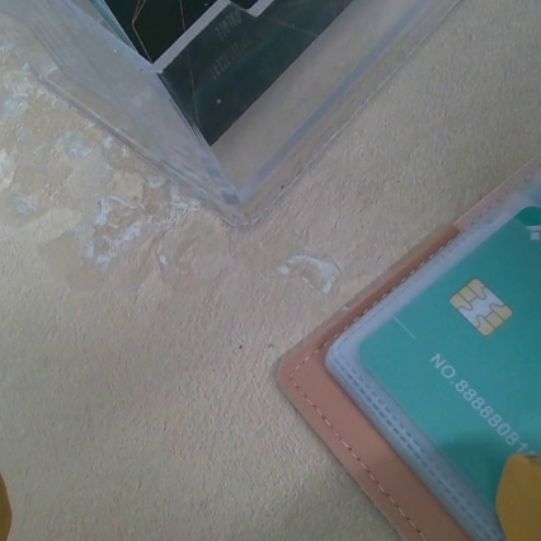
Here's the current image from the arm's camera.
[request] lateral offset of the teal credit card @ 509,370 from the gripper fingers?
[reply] Seen from the wrist camera, the teal credit card @ 509,370 is offset from the fingertips by 5.4 cm to the right.
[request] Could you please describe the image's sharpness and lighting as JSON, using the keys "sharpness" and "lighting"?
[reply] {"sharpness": "slightly soft", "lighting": "diffuse"}
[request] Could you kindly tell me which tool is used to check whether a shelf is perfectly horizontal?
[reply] A spirit level
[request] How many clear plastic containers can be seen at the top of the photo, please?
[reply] Just one
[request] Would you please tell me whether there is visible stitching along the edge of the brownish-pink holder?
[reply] Yes, a line of stitching runs along its edge.
